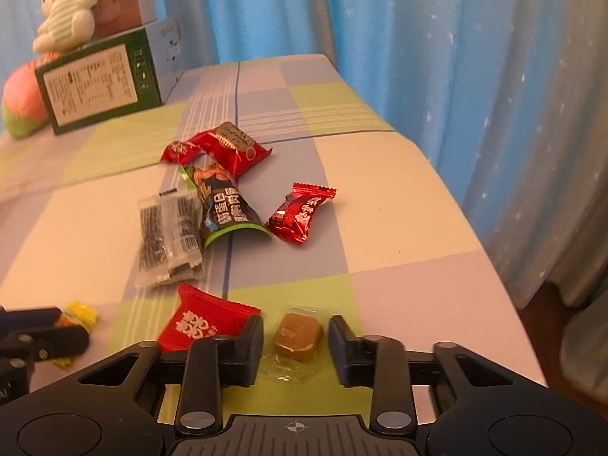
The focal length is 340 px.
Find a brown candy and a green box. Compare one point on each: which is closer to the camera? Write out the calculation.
Brown candy: at (299, 332), depth ≈ 16.6 cm
Green box: at (130, 71), depth ≈ 40.1 cm
Compare the depths: 16.6 < 40.1
Answer: brown candy
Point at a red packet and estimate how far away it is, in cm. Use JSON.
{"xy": [290, 223], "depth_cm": 22.4}
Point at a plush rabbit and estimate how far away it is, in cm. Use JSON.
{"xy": [68, 27], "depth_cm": 34.4}
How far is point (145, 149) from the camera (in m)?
0.346
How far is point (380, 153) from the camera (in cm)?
30.2
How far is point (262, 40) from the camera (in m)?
0.686
